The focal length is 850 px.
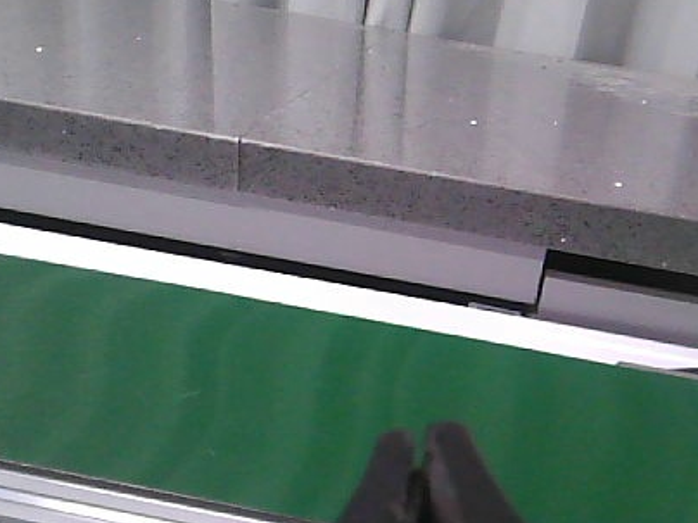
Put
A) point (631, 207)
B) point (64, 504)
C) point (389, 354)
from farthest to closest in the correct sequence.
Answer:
point (631, 207)
point (389, 354)
point (64, 504)

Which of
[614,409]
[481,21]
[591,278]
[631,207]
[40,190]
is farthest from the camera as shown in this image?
[481,21]

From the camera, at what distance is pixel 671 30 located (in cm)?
107.5

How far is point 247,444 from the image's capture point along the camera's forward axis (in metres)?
0.324

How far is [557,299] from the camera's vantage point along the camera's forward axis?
603 millimetres

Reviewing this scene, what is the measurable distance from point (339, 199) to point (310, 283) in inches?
2.65

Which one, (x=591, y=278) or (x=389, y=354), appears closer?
(x=389, y=354)

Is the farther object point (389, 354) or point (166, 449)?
point (389, 354)

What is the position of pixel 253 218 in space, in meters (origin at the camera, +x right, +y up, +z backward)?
(-0.069, 0.031, -0.620)

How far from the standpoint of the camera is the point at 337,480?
0.309 metres

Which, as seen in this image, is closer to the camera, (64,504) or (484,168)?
(64,504)

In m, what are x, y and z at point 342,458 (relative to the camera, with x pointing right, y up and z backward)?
(-0.002, -0.074, -0.322)

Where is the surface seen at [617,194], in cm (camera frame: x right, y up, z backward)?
(18.7, 4.7, -58.1)

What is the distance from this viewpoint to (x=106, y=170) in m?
0.623

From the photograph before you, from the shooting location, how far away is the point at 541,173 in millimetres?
603

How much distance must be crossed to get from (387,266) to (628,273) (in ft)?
0.561

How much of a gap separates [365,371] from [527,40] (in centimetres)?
85.7

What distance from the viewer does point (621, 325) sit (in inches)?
23.61

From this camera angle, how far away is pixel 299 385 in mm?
364

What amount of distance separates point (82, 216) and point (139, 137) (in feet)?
0.276

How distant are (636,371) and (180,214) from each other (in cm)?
35.6

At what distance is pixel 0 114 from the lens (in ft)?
2.031

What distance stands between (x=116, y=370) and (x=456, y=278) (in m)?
0.304
